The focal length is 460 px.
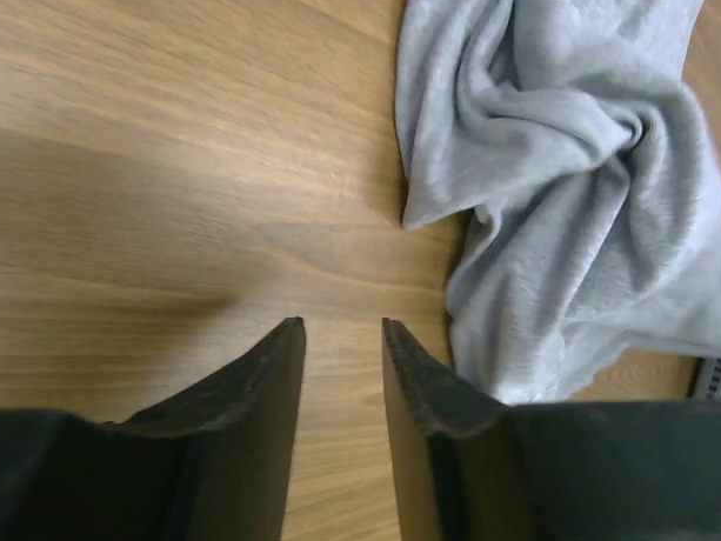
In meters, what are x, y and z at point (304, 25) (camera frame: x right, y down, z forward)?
(-0.019, -0.084, 0.158)

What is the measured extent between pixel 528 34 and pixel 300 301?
0.489 feet

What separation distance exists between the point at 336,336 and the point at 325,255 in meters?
0.04

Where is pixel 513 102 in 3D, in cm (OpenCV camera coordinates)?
(6.3, -6.9, 19.0)

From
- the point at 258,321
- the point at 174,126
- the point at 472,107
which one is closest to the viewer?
the point at 174,126

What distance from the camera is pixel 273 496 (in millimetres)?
94

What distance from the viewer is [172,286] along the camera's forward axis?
0.15 m

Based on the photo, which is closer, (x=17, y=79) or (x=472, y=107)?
(x=17, y=79)

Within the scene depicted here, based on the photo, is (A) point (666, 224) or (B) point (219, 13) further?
(A) point (666, 224)

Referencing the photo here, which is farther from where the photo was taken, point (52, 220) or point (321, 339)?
point (321, 339)

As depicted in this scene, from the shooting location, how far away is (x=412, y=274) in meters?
0.21

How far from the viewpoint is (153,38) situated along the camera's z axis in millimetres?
131

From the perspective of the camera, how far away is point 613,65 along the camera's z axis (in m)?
0.20

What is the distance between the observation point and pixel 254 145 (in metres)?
0.15

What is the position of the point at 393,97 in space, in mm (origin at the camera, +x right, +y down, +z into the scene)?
(13, -70, 187)

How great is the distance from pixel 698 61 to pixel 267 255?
0.39 m

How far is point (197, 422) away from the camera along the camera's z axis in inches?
2.70

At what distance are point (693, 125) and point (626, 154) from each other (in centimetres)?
2.7

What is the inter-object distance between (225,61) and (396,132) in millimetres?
75

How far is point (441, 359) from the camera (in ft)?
0.77

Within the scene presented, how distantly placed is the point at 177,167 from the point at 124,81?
2.7 centimetres

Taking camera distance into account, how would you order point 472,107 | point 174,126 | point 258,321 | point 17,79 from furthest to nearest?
point 472,107, point 258,321, point 174,126, point 17,79

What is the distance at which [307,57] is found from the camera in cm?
16.1
